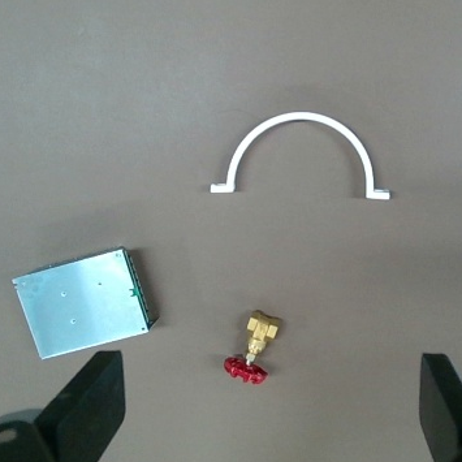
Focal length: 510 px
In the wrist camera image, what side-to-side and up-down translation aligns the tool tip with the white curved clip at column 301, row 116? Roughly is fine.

1 cm right, then 11 cm up

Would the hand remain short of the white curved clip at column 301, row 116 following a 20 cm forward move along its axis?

yes

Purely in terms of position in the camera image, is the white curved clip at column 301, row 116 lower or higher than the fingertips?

higher

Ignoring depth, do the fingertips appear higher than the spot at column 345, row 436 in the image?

yes

